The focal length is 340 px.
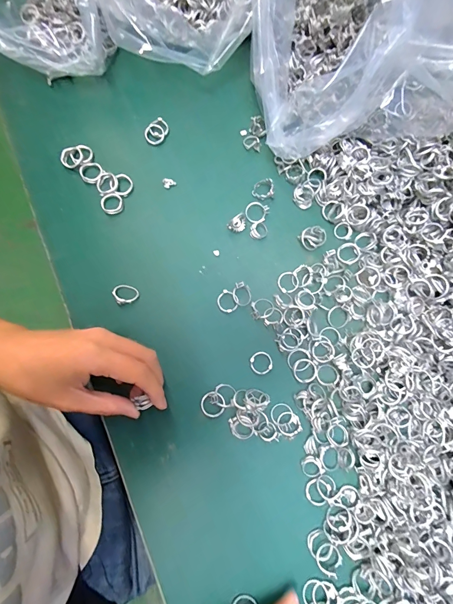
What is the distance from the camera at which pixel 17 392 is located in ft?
0.800

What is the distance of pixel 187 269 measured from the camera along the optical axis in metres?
0.337

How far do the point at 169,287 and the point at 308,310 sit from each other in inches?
5.42

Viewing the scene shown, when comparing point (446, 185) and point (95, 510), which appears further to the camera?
point (95, 510)

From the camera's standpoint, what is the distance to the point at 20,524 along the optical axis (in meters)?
0.229

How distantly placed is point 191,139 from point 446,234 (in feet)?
0.895

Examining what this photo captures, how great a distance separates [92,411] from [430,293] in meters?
0.307

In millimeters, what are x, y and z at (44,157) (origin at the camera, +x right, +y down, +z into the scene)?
(-187, -149, 348)

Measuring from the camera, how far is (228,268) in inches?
13.38

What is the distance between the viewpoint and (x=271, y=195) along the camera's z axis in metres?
0.352

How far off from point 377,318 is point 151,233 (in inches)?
9.20

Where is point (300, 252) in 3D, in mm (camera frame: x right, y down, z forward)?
(76, -50, 345)

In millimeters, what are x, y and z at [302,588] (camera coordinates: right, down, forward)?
(62, 233, 275)

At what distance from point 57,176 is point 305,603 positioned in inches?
17.62

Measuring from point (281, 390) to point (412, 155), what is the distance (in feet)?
0.871

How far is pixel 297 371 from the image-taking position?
0.316 m

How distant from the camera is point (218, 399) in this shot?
304 millimetres

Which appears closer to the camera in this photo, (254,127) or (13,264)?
(254,127)

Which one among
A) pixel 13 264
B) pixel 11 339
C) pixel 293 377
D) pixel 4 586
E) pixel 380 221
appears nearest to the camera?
pixel 4 586

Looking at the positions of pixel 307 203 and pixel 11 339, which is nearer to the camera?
pixel 11 339

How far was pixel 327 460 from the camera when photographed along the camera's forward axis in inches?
11.87

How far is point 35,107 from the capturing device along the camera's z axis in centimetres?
36.9

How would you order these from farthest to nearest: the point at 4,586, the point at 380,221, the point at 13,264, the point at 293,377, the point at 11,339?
the point at 13,264
the point at 380,221
the point at 293,377
the point at 11,339
the point at 4,586
